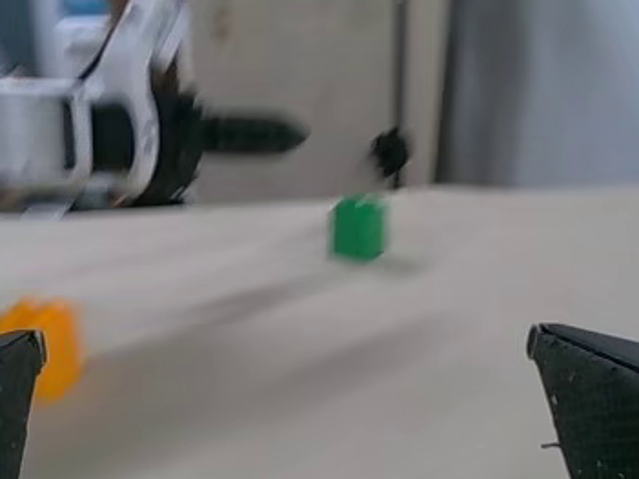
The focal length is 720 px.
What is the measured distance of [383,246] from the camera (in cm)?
54.5

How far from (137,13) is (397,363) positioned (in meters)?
0.24

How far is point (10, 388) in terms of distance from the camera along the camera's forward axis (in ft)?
0.28

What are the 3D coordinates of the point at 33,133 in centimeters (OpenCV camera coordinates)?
(-14.8, -5.5, 36.6)

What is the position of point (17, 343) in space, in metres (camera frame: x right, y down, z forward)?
(-0.039, 0.013, 0.090)

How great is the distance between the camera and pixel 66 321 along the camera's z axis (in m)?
0.34

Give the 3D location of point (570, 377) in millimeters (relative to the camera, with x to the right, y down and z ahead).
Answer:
(32, 18, 95)

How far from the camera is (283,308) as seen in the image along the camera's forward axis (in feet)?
1.46

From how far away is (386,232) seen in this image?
0.60 metres

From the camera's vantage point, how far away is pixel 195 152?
436 millimetres

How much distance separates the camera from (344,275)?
0.50m

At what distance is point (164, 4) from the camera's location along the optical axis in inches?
15.92

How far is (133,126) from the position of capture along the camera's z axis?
15.65 inches
